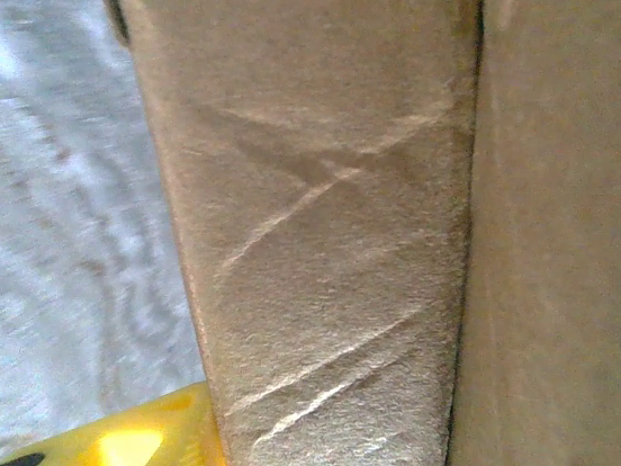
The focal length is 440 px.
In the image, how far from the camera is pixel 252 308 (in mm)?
65

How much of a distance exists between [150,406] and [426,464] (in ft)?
0.166

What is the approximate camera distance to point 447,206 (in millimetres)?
60

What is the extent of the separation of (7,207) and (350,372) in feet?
0.555

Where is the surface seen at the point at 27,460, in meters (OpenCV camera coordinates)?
(-0.040, 0.033, 0.064)

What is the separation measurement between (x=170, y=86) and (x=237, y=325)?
34 millimetres

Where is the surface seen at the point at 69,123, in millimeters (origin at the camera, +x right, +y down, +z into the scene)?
(-100, -45, 186)

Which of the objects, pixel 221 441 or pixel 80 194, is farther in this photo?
pixel 80 194

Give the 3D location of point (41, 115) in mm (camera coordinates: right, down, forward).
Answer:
(-107, -47, 179)

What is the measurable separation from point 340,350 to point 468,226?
0.027 m

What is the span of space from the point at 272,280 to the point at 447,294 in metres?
0.026

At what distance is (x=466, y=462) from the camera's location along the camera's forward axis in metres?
0.073

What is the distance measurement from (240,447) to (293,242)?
39 mm

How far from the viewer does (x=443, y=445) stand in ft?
0.247

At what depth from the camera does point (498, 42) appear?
0.167ft

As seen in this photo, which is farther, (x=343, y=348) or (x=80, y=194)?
(x=80, y=194)

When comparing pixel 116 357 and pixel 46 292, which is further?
pixel 116 357

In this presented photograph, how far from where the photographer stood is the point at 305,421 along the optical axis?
0.072 m

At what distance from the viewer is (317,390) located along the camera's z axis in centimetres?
7.0

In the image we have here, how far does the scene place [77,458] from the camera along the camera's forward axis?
0.065 m

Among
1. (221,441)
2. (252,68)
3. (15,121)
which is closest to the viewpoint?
(252,68)

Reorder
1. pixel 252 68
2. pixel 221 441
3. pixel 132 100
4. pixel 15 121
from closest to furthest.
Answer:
pixel 252 68, pixel 221 441, pixel 15 121, pixel 132 100

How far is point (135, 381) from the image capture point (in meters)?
0.226
